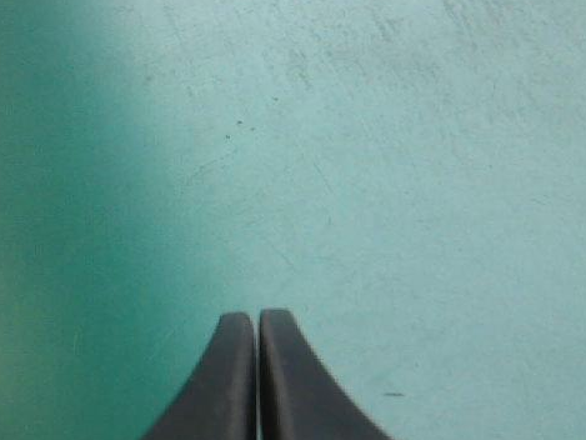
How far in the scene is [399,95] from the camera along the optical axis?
0.389 metres

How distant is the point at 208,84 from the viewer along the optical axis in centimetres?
40.8

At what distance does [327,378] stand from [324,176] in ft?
0.895

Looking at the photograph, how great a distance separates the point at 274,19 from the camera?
17.22 inches

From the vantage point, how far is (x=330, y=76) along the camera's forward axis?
40.2 centimetres

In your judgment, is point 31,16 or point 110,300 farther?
point 31,16

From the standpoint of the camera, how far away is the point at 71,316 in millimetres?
325

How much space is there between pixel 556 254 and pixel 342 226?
10.7 centimetres

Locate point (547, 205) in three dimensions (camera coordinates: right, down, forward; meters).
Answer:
(0.134, -0.008, 0.340)

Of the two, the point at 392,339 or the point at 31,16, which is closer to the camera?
the point at 392,339

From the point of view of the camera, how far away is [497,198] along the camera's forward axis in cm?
34.5

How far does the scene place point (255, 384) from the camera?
99 mm

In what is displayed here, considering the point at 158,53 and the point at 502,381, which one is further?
the point at 158,53

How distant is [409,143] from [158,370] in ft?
0.628

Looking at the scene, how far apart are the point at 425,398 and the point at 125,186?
20.5 cm

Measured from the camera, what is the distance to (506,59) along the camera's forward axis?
399 mm

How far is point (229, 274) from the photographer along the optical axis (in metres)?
0.331

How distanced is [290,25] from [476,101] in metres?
0.139

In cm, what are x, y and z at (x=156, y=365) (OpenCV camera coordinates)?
(-6.8, 7.2, 30.7)

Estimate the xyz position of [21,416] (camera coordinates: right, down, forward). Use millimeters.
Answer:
(-132, 96, 299)

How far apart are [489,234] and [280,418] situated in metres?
0.272
